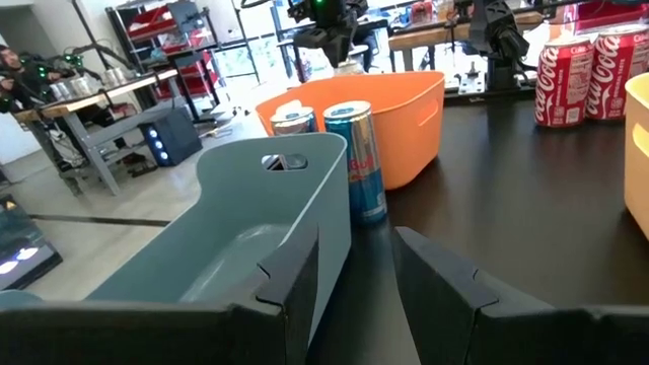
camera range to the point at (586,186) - 39.5 cm
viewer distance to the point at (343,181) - 31.8 cm
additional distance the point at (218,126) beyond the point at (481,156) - 340.4 cm
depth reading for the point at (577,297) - 27.0 cm
